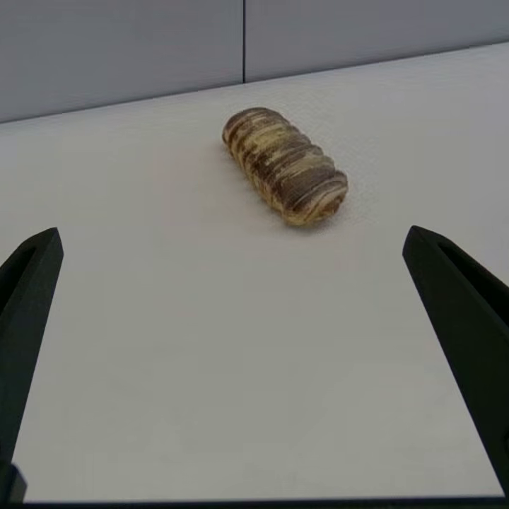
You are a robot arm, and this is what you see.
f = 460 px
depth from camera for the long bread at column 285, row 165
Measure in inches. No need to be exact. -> approx. 16 inches
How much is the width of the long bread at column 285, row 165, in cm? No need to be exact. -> approx. 7 centimetres
